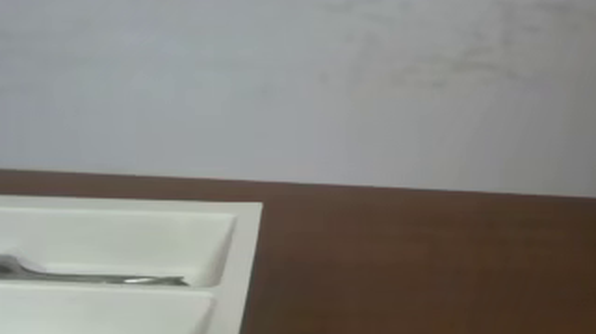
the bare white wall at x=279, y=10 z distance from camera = 57 cm
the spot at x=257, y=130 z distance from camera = 62 cm
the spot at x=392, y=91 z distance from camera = 60 cm
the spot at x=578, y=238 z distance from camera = 54 cm
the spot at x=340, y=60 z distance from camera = 59 cm
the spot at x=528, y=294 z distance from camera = 46 cm
